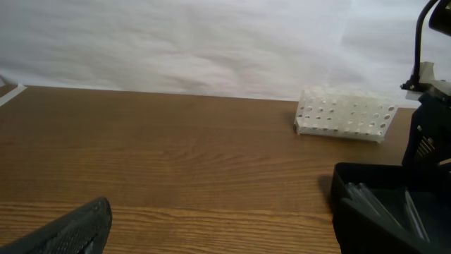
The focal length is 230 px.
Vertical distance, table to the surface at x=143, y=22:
177 millimetres
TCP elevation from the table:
173 millimetres
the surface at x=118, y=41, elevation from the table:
129 millimetres
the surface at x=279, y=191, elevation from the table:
0 millimetres
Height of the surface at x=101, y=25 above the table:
164 millimetres
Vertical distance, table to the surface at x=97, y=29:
155 millimetres
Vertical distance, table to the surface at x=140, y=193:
0 millimetres
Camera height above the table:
253 millimetres
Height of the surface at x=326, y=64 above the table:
105 millimetres
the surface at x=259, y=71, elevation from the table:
75 millimetres
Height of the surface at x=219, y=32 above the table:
164 millimetres
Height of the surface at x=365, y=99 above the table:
87 millimetres
